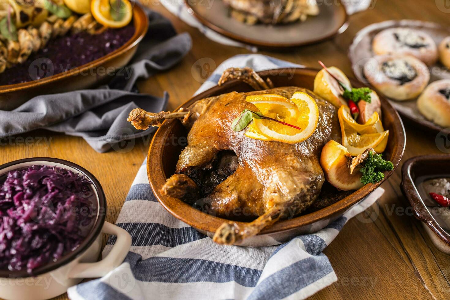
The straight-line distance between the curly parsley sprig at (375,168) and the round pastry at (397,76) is 29.7 centimetres.
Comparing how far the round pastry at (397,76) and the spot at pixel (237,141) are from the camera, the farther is the round pastry at (397,76).
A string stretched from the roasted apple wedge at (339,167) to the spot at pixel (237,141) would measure 13.1 centimetres.
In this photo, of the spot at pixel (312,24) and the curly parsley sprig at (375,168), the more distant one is the spot at pixel (312,24).
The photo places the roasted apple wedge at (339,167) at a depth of 69.4 centimetres.
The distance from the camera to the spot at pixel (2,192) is 64.2 centimetres.
